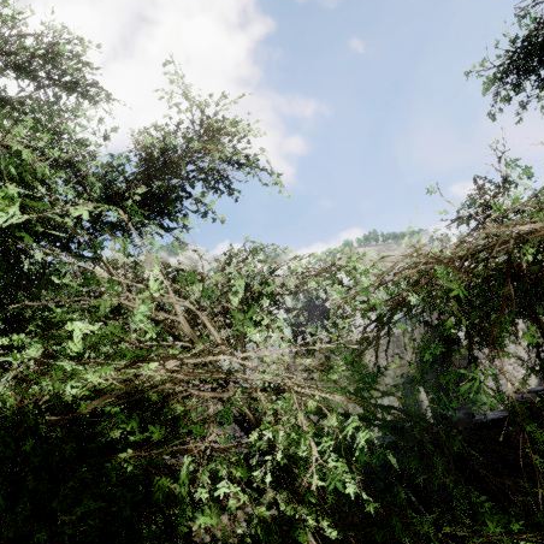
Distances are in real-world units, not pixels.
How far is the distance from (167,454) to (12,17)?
221 inches

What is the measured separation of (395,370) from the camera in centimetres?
2696

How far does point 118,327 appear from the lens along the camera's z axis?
78.8 inches

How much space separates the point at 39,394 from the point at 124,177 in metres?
3.98

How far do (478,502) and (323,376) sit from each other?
104 centimetres

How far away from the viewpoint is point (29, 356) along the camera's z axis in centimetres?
162

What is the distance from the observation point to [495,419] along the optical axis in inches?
299

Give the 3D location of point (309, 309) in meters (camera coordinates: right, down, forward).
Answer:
(0.53, 0.52, 5.36)

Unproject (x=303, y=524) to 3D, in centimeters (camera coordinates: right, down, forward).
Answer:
(16, 124, 197)

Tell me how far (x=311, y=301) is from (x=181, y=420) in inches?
163

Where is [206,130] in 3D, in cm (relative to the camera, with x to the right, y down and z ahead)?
(-97, -210, 561)

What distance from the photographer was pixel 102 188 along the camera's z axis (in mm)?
5594

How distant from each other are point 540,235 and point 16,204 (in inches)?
107

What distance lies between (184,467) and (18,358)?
36.6 inches

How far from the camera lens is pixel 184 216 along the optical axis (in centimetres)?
611

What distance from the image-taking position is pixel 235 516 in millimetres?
2006

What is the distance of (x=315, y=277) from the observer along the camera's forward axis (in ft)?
18.0

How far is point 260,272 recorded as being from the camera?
5402mm
